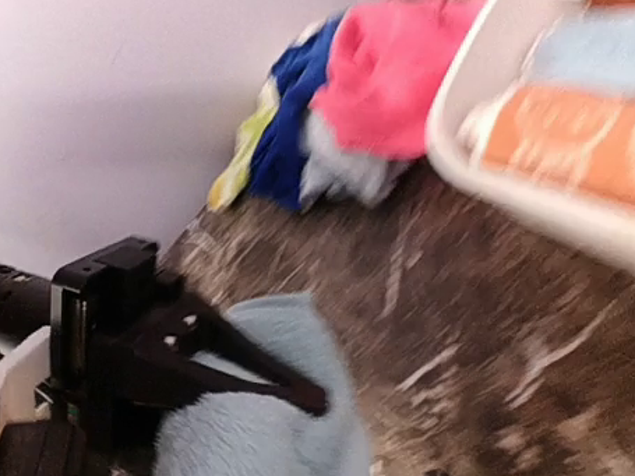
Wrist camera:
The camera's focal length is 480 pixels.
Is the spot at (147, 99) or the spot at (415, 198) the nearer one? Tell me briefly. The spot at (415, 198) is nearer.
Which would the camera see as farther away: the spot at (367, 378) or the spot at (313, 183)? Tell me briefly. The spot at (313, 183) is the farther one.
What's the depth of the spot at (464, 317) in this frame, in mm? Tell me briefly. Depth: 271 millimeters.
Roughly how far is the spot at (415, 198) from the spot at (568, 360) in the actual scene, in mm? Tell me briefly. Roughly 175 millimeters.
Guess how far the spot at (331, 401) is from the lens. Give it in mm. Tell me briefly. Roughly 163 millimeters from the viewpoint.
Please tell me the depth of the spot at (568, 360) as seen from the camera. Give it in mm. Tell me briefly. Around 213 millimeters.
